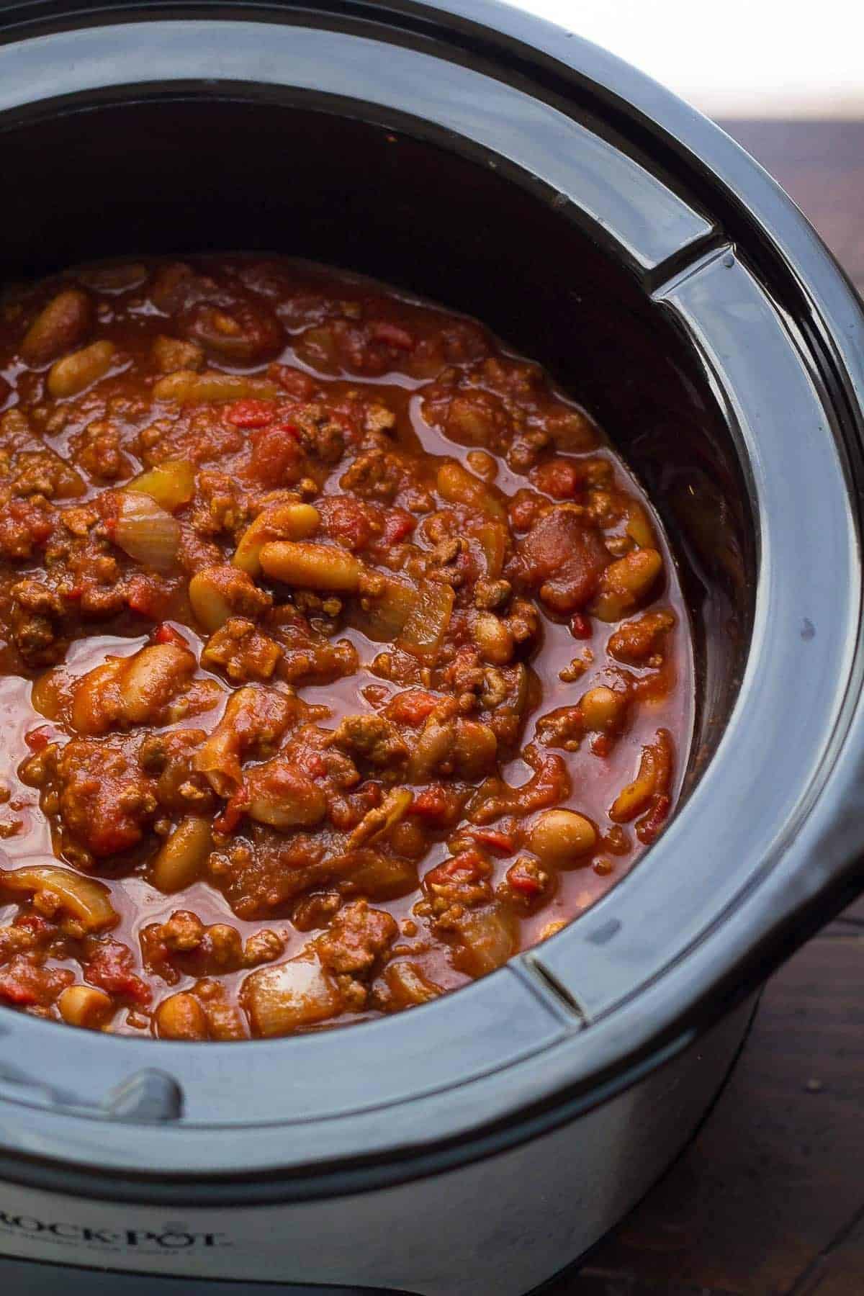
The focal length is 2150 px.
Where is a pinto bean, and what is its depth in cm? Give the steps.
Pixel: (312, 567)
Edges: (259, 555), (361, 576)
Apparent size = sqrt((361 - 259)**2 + (576 - 555)**2) = 104 px
True size ~ 1.9 cm
Distance = focal length * true size / apparent size = 2150 * 1.9 / 104 = 39.3 cm
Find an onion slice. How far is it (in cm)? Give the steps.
Pixel: (147, 531)
Edges: (122, 492), (170, 569)
Apparent size = sqrt((170 - 122)**2 + (569 - 492)**2) = 91 px
True size ~ 1.7 cm
Distance = focal length * true size / apparent size = 2150 * 1.7 / 91 = 40.2 cm
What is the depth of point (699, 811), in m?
0.33
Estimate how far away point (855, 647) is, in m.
0.34
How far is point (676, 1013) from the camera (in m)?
0.31
